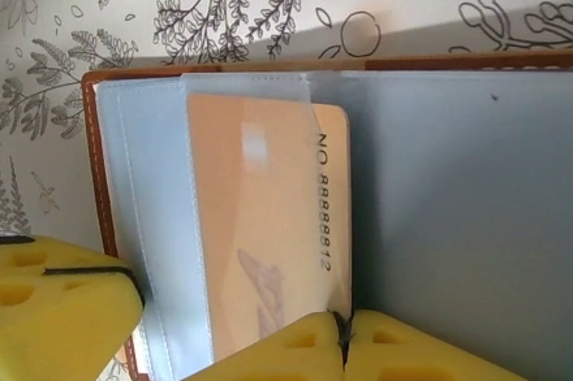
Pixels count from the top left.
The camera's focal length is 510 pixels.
lateral gap to the orange-tan card at x=271, y=157 - Left 1.4 centimetres.
fingertips to the orange-tan card at x=271, y=157 along approach axis - 1.8 centimetres.
Fingers up or down in cam image for the orange-tan card at x=271, y=157 - Up.
